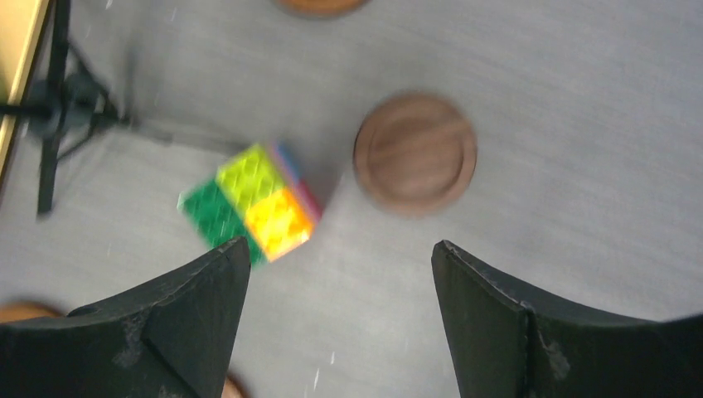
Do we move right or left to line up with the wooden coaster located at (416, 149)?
right
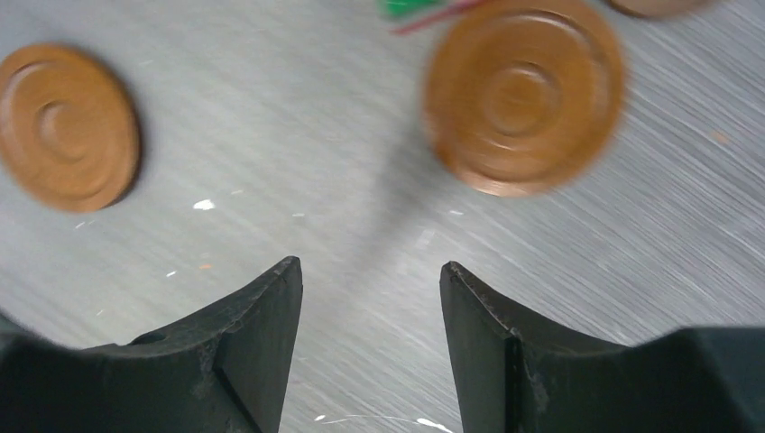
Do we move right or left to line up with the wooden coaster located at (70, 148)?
left
